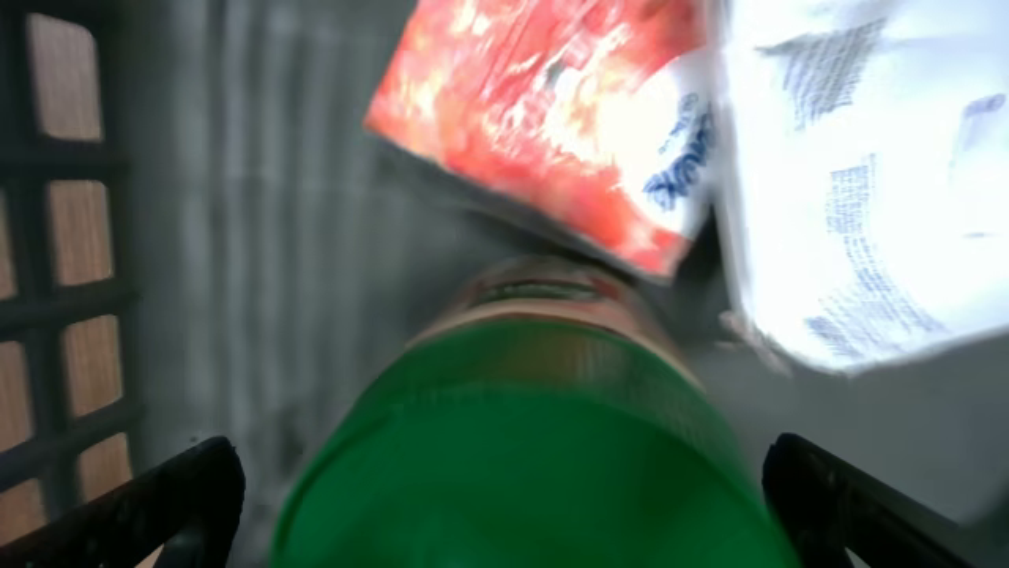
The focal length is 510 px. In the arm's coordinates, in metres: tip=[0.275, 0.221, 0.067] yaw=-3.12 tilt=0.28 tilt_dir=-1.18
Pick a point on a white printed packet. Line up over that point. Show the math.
White printed packet: at (853, 84)
Spot straight below the gripper: (521, 372)
Gap right in the picture ≈ 0.060 m
Gap up in the picture ≈ 0.070 m
Picture right, in the arm's axes = (cos(yaw), sin(yaw)) = (cos(-3.12), sin(-3.12)) = (-1.000, -0.022)
Picture up, in the arm's axes = (-sin(yaw), cos(yaw)) = (0.022, -1.000)
Move = gap right · picture right + gap up · picture up = 0.060 · (-1.000, -0.022) + 0.070 · (0.022, -1.000) = (-0.058, -0.071) m
New position = tip + move = (0.275, 0.221) + (-0.058, -0.071) = (0.217, 0.150) m
Length of the move = √((-0.058)² + (-0.071)²) = 0.092 m
Lined up before the move (within 0.02 m)? 0.092 ≥ 0.02, so no
